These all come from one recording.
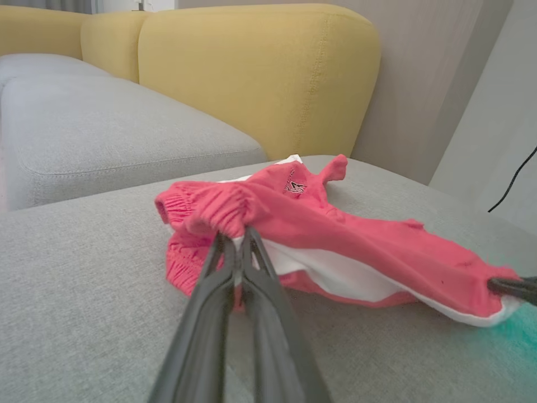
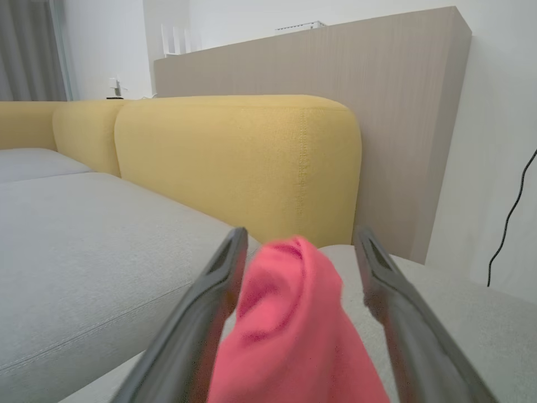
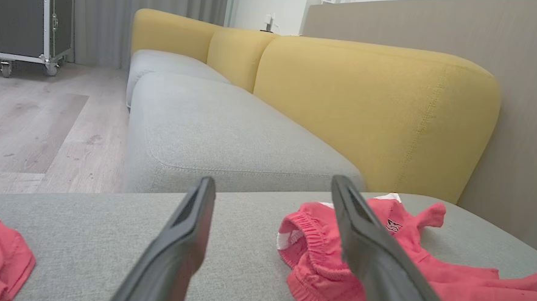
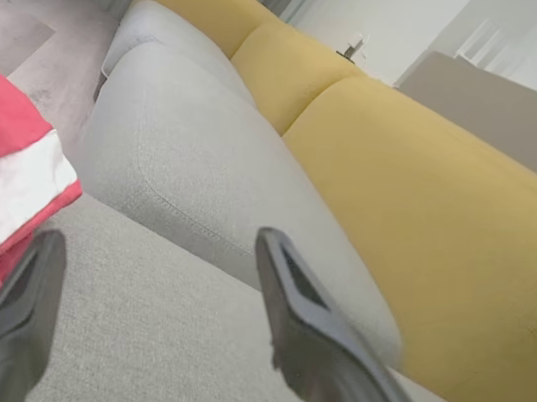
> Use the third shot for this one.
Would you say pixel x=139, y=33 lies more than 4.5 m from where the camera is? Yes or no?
no
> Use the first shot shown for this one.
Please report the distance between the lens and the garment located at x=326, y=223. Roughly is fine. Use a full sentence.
The image puts the garment located at x=326, y=223 at a depth of 0.15 m.
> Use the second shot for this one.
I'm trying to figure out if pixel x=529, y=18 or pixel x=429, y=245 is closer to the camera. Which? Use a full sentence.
Pixel x=529, y=18 and pixel x=429, y=245 differ in depth, and the closer of them is pixel x=529, y=18.
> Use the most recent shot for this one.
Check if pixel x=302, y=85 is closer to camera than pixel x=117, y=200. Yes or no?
no
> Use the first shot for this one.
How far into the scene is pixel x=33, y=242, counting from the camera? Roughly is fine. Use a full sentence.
Measured from the camera, pixel x=33, y=242 is 0.21 m away.
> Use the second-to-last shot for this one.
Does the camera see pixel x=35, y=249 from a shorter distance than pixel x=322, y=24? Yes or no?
yes
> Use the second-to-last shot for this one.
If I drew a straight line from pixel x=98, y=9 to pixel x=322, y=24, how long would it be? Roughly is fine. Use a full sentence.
From pixel x=98, y=9 to pixel x=322, y=24 it is 2.42 m.
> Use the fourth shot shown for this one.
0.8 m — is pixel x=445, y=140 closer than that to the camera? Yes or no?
no
